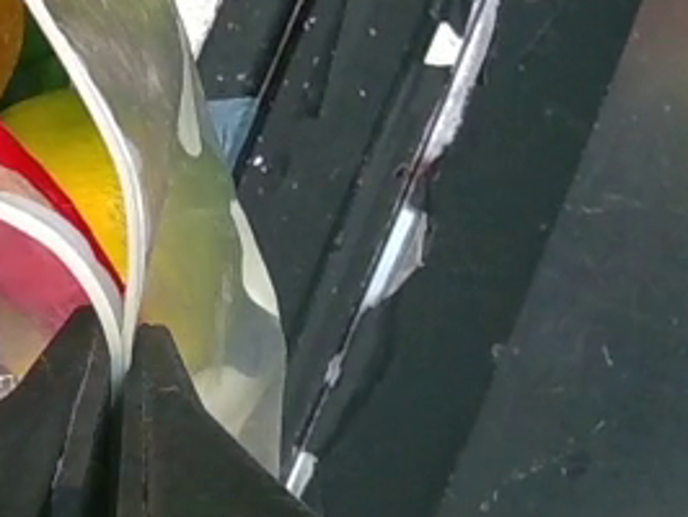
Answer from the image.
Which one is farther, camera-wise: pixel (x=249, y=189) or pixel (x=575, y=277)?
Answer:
pixel (x=575, y=277)
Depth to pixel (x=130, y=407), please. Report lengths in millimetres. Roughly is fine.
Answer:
approx. 106 millimeters
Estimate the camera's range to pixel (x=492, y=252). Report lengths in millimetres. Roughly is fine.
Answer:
approx. 393 millimeters
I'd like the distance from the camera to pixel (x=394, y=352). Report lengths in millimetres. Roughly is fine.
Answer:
approx. 380 millimeters
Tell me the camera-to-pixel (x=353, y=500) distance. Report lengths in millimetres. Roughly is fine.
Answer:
approx. 380 millimeters
